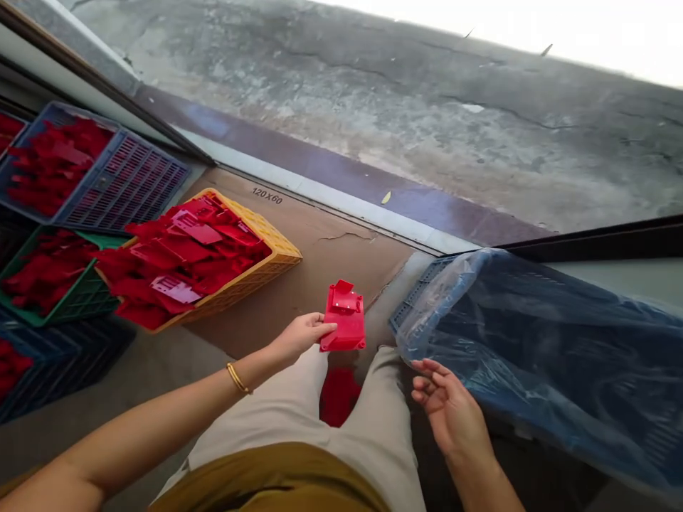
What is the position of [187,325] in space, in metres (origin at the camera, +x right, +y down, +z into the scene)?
(-0.978, 0.585, 1.354)

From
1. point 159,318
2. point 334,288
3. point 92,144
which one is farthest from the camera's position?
point 92,144

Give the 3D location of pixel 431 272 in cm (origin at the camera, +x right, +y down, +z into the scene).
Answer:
(40.0, 9.8, 102.0)

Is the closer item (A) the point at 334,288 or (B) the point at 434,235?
(A) the point at 334,288

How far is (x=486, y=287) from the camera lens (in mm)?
1010

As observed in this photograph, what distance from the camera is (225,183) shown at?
51.03 inches

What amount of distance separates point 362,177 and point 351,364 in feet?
4.400

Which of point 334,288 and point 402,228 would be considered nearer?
point 334,288

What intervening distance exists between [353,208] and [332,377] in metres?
1.201

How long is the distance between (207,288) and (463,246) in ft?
4.222

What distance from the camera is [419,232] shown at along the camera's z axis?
3.959 ft

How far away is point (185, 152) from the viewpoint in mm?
1243

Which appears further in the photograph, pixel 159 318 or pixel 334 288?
pixel 159 318

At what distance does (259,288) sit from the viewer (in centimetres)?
120.8

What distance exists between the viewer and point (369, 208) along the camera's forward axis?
1217 millimetres

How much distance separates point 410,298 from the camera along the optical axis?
3.395 feet

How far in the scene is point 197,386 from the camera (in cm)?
26.8

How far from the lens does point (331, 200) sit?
123.5cm

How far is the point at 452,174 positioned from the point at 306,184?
0.840 metres

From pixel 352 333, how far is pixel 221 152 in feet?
5.259

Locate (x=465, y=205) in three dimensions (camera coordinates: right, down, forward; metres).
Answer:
(0.660, -0.359, 1.223)

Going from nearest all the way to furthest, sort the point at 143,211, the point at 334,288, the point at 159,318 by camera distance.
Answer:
the point at 334,288, the point at 159,318, the point at 143,211

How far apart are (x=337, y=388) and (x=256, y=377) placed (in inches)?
41.16
